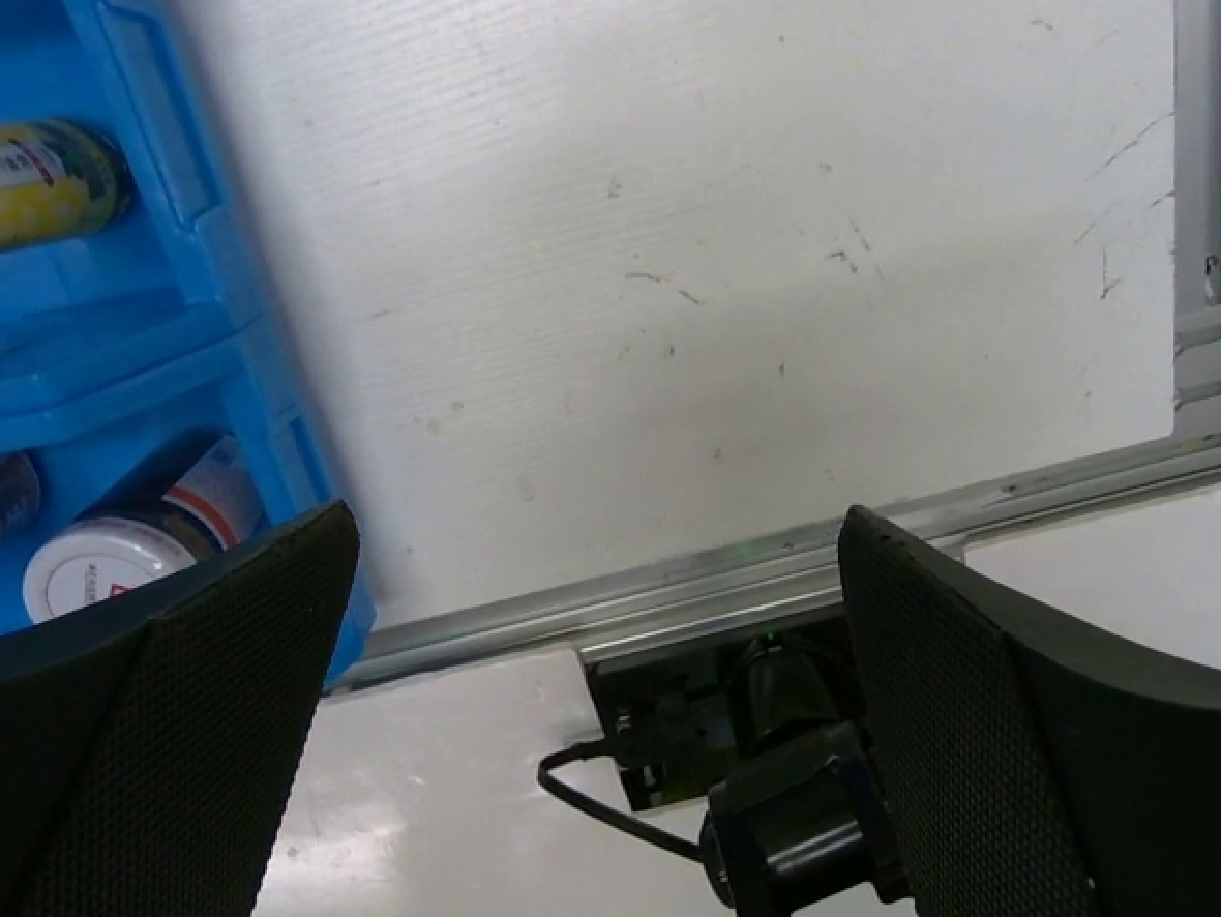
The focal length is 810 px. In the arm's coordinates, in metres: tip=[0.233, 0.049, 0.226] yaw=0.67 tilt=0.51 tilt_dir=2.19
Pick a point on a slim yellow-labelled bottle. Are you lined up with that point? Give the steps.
Slim yellow-labelled bottle: pixel (46, 181)
Where the gripper would land: (603, 285)
Error right in the picture ≈ -0.189 m
Error up in the picture ≈ 0.049 m
Picture right, in the arm's axes = (cos(yaw), sin(yaw)) = (cos(0.67), sin(0.67)) = (0.784, 0.621)
Picture up, in the arm's axes = (-sin(yaw), cos(yaw)) = (-0.621, 0.784)
Move = error right * picture right + error up * picture up = -0.189 * (0.784, 0.621) + 0.049 * (-0.621, 0.784) = (-0.179, -0.079) m
Goal = tip + move = (0.233, 0.049) + (-0.179, -0.079) = (0.054, -0.030) m
Length of the move = sqrt((-0.179)^2 + (-0.079)^2) = 0.196 m
Lined up (within 0.02 m)? 0.196 >= 0.02, so no
